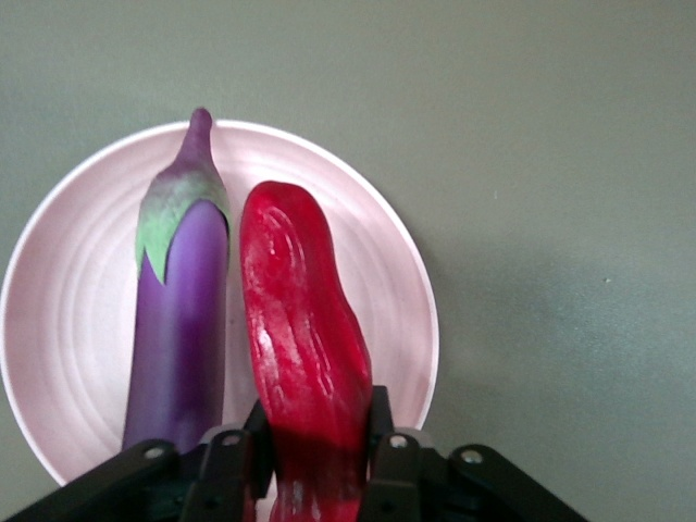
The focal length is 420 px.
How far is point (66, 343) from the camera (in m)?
0.205
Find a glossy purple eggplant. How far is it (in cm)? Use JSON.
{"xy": [179, 315], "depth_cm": 16.2}
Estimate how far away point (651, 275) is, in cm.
21.2
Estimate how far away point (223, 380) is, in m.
0.177
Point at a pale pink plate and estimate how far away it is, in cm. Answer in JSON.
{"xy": [70, 293], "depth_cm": 20.3}
